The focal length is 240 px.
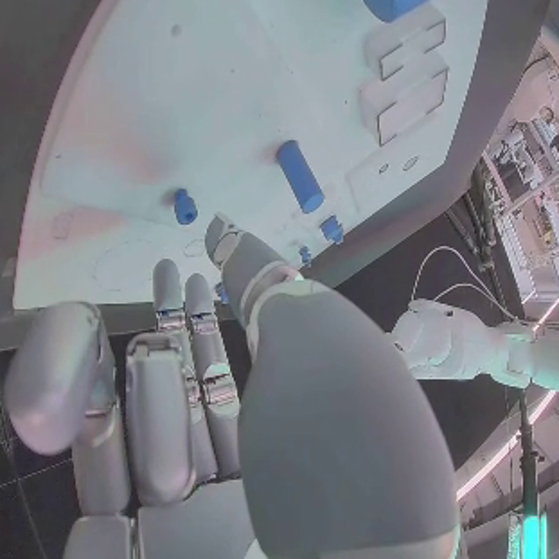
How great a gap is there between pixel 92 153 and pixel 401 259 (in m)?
0.798

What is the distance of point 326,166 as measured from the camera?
0.718ft

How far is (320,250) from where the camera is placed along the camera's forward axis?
0.414 metres

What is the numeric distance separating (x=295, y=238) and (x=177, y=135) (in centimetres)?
20.8

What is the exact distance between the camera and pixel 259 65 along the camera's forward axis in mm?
116

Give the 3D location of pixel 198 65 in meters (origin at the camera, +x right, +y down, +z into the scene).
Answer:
(-0.037, -0.085, 0.100)

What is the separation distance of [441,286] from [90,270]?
2.802ft

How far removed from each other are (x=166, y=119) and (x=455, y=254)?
84.8 cm

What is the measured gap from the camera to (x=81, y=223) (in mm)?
129

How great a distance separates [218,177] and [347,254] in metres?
0.421

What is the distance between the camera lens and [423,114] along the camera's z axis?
0.178 meters

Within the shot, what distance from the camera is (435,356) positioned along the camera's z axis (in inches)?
13.34

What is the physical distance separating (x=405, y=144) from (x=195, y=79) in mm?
224

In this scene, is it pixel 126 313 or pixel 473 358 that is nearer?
pixel 126 313

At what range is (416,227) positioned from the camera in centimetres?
66.0

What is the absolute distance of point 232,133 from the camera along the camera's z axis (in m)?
0.145

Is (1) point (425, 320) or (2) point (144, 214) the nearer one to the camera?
(2) point (144, 214)

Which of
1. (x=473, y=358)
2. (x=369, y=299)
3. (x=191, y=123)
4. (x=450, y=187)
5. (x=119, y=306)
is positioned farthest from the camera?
(x=369, y=299)

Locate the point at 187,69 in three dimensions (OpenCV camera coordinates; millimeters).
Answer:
(-41, -83, 99)

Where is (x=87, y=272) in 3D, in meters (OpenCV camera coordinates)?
(-0.158, -0.011, 0.164)

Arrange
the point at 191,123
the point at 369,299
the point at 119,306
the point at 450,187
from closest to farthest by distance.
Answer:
the point at 191,123, the point at 119,306, the point at 450,187, the point at 369,299

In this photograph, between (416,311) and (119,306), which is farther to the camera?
(416,311)

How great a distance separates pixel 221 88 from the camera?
4.61 inches
